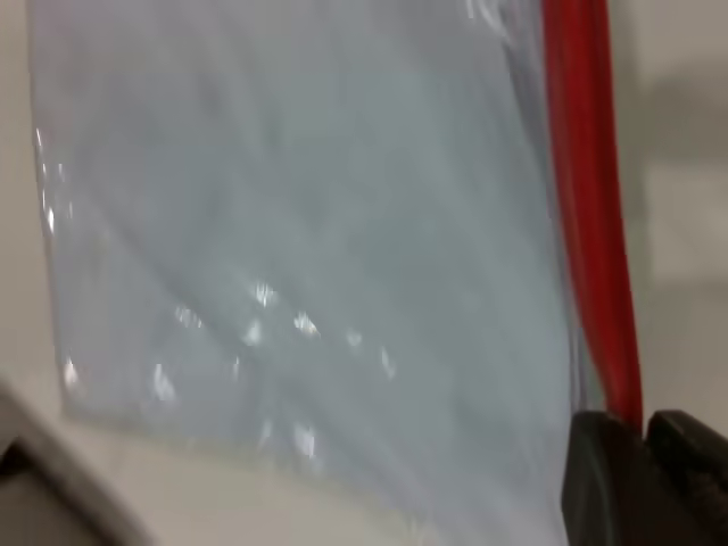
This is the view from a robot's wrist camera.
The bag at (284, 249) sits 23.8 cm from the camera.
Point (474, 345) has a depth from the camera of 22.2 cm.
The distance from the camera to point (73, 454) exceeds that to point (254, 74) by 6.2 cm.
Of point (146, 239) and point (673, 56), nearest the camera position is point (673, 56).
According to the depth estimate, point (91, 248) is 26.7 cm from the camera.
